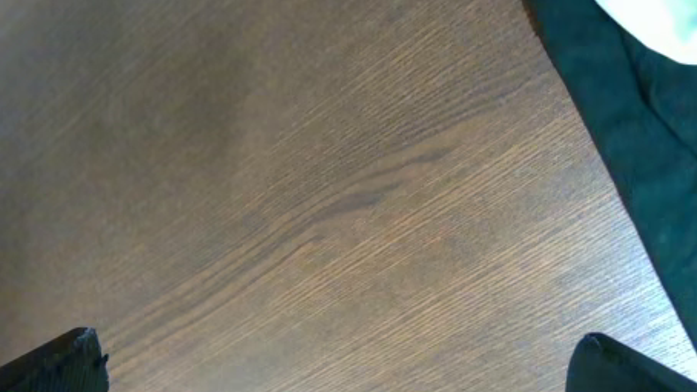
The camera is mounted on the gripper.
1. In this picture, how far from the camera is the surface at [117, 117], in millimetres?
364
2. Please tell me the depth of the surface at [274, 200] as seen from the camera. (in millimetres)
339
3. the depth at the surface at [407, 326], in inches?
12.8
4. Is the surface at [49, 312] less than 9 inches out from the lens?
No
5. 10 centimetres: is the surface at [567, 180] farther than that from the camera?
Yes
